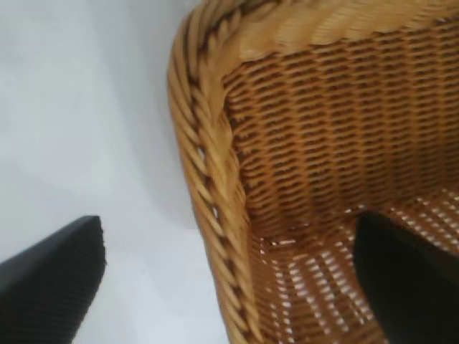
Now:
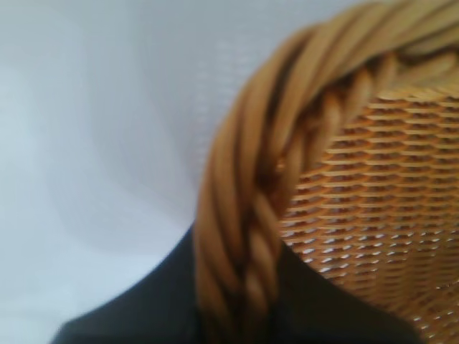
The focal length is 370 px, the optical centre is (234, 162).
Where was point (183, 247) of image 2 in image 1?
on the gripper
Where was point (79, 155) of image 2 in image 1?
[124, 67]
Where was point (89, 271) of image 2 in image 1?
[123, 177]
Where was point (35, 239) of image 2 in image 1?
[80, 141]
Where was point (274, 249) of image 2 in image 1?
on the gripper
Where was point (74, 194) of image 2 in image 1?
[116, 103]
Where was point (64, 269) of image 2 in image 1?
[102, 173]
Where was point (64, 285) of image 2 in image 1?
[101, 188]
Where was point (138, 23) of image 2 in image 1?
out of view
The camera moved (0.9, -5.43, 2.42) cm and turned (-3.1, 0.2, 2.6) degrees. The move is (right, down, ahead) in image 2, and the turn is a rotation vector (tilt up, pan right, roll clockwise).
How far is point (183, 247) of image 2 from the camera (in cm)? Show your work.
Match in image 1: it moves with the camera, so can't triangulate
Depth by eye ≈ 9.5 cm
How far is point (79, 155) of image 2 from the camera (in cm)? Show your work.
Match in image 1: (124, 67)
Lens distortion: small
Without the rotation = (124, 67) rotated by (3.1, -0.2, -2.6) degrees = (116, 50)
Parallax in y = 50 - 155 = -105 px
Pixels from centre = 50 - 162 = -112 px
Depth = (focal length * move down - pixels from centre * move ahead) / parallax = (370 * (-5.43) - (-112) * 2.42) / (-105) = (-2009.1 - (-271.04)) / (-105) = -1738.06 / (-105) = 16.6 cm
